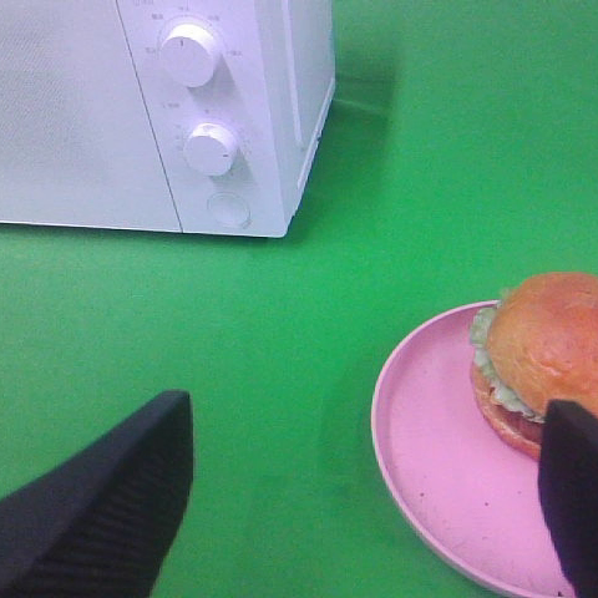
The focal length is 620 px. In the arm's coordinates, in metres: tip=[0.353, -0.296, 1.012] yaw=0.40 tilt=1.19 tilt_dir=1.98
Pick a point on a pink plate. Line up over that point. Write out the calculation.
Pink plate: pixel (441, 467)
Spot straight below the gripper: below the image
Error right in the image ~ 0.042 m
Error up in the image ~ 0.136 m
Image right, in the arm's axes = (cos(yaw), sin(yaw)) = (cos(0.40), sin(0.40)) = (0.921, 0.389)
Image up, in the arm's axes = (-sin(yaw), cos(yaw)) = (-0.389, 0.921)
Move = error right * image right + error up * image up = 0.042 * (0.921, 0.389) + 0.136 * (-0.389, 0.921) = (-0.014, 0.142) m
New position = tip + move = (0.353, -0.296) + (-0.014, 0.142) = (0.339, -0.154) m
Length of the move = sqrt((-0.014)**2 + 0.142**2) = 0.143 m
Lined up to begin with (within 0.02 m)? 0.143 >= 0.02, so no
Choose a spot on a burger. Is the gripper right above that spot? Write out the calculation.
Burger: pixel (572, 355)
Spot straight below the gripper: below the image
Error right in the image ~ 0.105 m
Error up in the image ~ 0.142 m
Image right, in the arm's axes = (cos(yaw), sin(yaw)) = (cos(0.40), sin(0.40)) = (0.921, 0.389)
Image up, in the arm's axes = (-sin(yaw), cos(yaw)) = (-0.389, 0.921)
Move = error right * image right + error up * image up = 0.105 * (0.921, 0.389) + 0.142 * (-0.389, 0.921) = (0.041, 0.172) m
New position = tip + move = (0.353, -0.296) + (0.041, 0.172) = (0.394, -0.124) m
Length of the move = sqrt(0.041**2 + 0.172**2) = 0.177 m
Lined up (within 0.02 m)? 0.177 >= 0.02, so no
